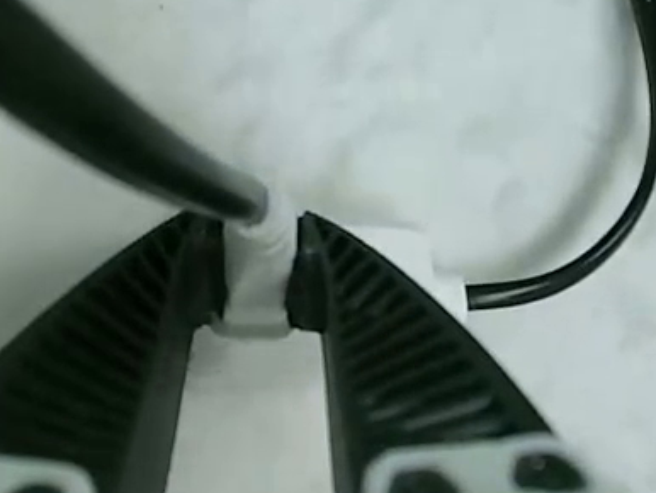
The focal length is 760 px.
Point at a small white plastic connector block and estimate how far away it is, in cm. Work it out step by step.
Pixel: (262, 249)
Opposite edges: (225, 261), (291, 267)
Apparent size = √((291 − 225)² + (267 − 261)²) = 66 px
Actual size ≈ 1.1 cm
Depth = focal length × actual size ÷ apparent size = 760 × 1.1 ÷ 66 = 12.7 cm
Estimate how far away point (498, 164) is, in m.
0.182
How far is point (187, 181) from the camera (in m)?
0.080
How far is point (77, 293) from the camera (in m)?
0.109
